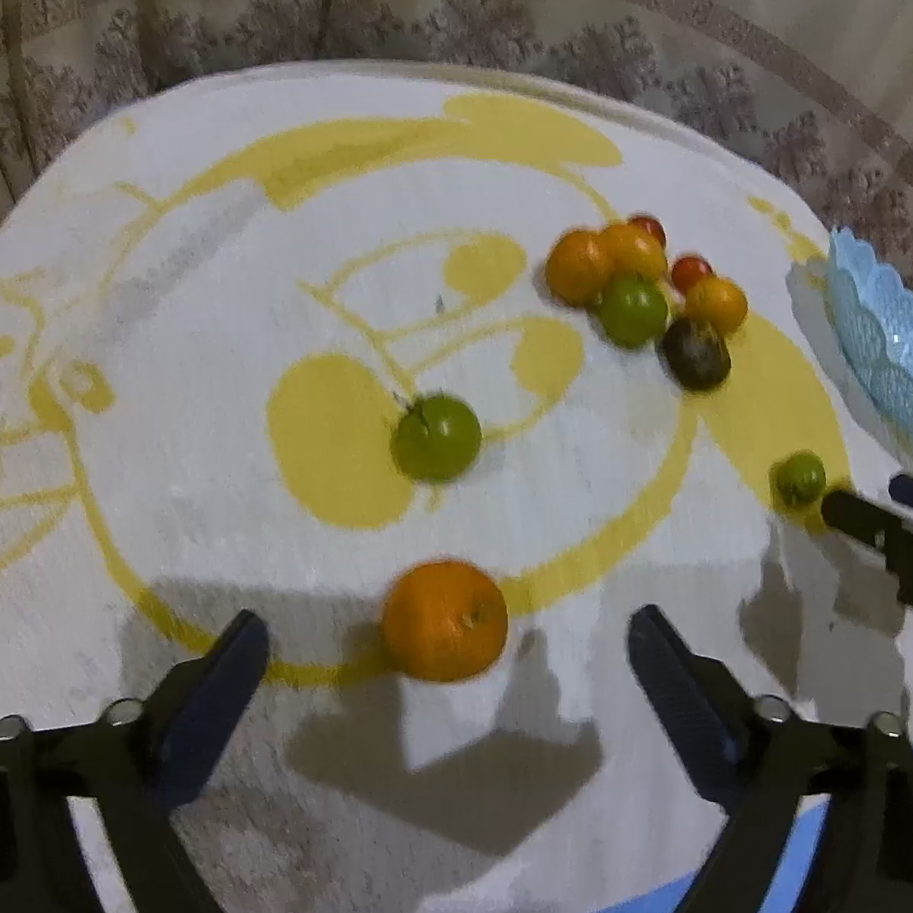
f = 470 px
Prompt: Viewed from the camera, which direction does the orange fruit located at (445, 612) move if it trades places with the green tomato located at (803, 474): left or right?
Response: right

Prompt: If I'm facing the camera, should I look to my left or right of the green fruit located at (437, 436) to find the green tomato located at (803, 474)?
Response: left

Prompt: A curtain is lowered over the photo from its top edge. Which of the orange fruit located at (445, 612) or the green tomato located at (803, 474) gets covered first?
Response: the green tomato

